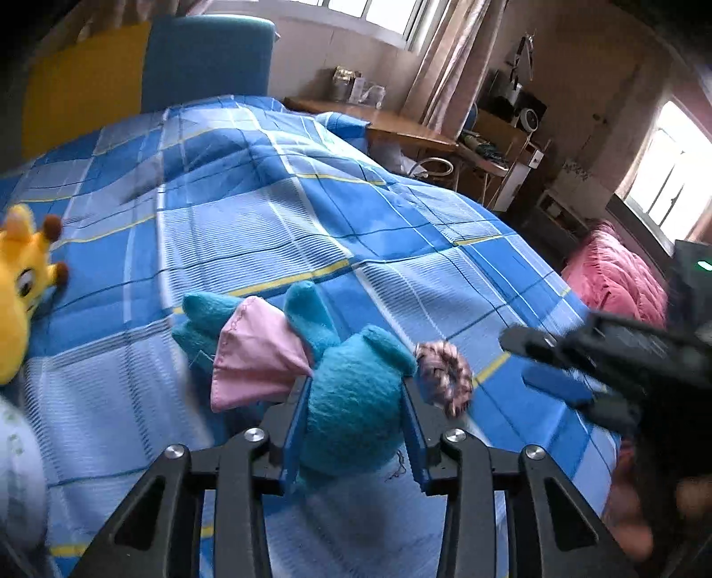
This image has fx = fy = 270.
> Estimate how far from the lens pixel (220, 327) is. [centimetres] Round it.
Estimated at 14 cm.
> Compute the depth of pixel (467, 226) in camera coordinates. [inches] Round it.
About 16 in.
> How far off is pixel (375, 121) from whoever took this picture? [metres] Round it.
About 0.75 m.
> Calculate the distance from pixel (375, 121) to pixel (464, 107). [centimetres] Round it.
Estimated: 73 cm.
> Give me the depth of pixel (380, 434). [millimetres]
That's 107 mm.
